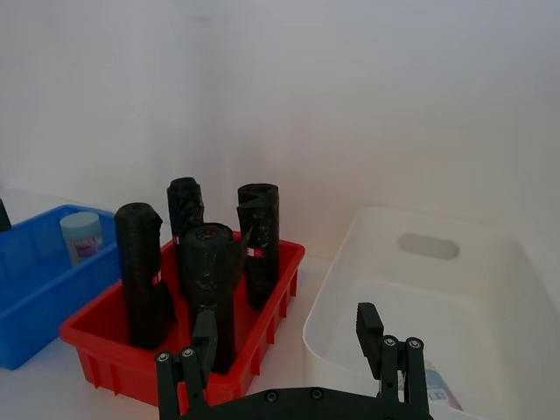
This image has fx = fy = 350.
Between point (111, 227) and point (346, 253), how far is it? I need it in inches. 14.2in
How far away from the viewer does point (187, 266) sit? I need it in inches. 11.3in
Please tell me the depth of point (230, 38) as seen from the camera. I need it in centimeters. 48.8cm
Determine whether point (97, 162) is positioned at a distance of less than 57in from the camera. yes
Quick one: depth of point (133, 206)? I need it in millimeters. 335mm
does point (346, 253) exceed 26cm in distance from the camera yes
